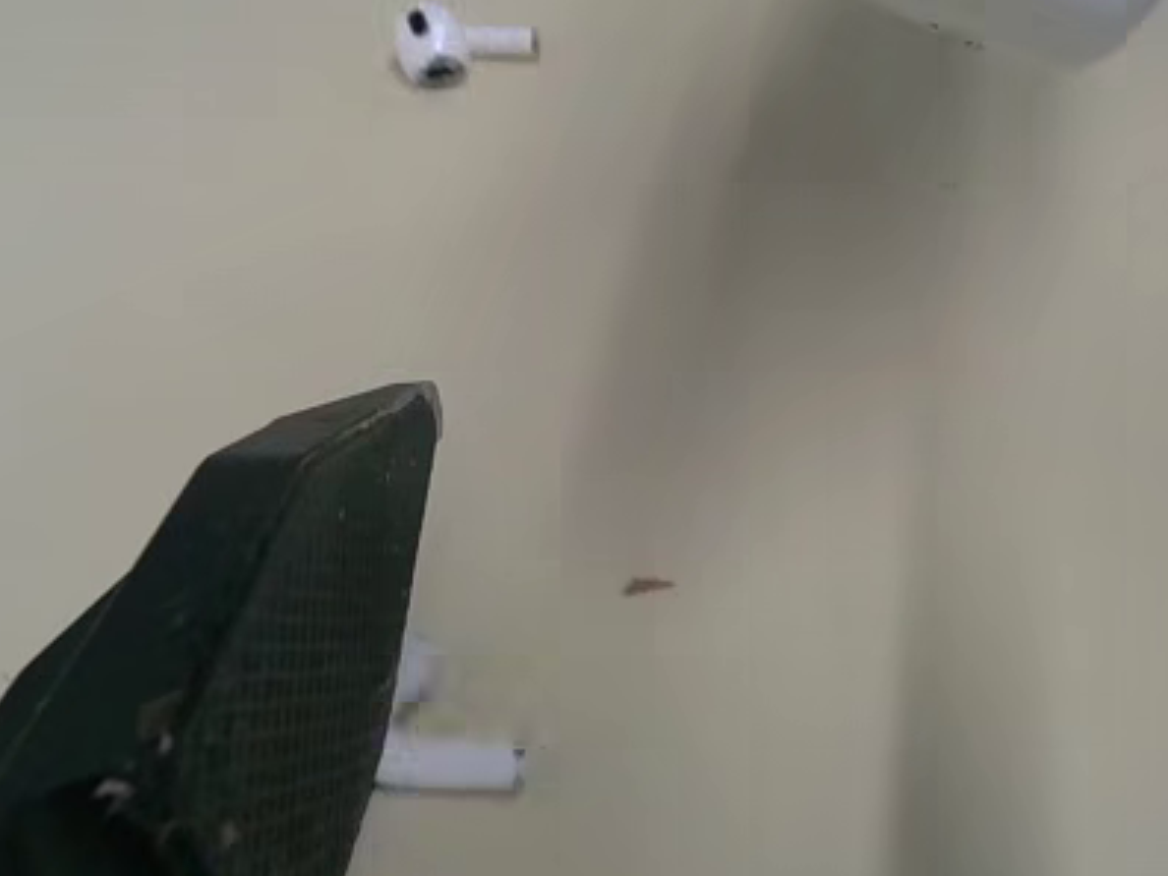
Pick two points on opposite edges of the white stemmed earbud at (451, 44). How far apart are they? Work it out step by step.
Physical size ~ 2.9 cm
Opposite edges: (396, 44), (535, 44)
Size in pixels = 535 - 396 = 139 px
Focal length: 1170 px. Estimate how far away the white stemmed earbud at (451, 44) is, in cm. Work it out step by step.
Distance = focal length * physical size / size in pixels = 1170 * 2.9 / 139 = 24.4 cm
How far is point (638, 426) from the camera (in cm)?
18.6
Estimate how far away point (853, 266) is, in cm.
21.5
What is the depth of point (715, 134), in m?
0.238
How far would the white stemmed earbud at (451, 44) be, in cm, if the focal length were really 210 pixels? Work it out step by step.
Distance = focal length * physical size / size in pixels = 210 * 2.9 / 139 = 4.4 cm
